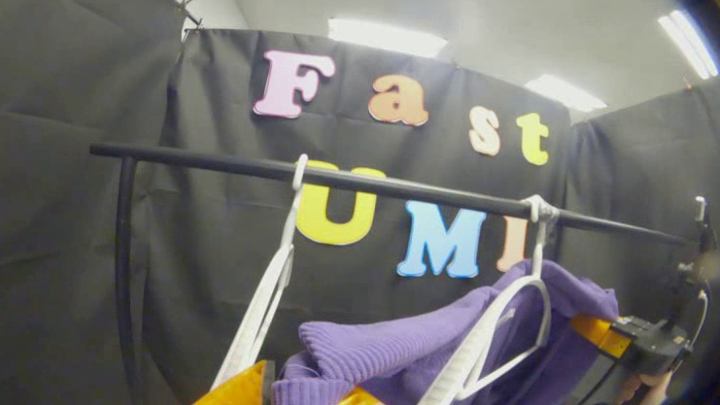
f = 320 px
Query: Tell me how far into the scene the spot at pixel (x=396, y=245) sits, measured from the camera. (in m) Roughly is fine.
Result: 1.2 m
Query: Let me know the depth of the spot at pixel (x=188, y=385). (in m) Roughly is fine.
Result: 1.0 m
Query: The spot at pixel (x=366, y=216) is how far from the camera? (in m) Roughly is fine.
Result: 1.2 m
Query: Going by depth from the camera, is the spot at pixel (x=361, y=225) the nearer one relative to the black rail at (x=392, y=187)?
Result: No
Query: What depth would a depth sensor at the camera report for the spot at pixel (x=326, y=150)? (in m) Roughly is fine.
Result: 1.2 m
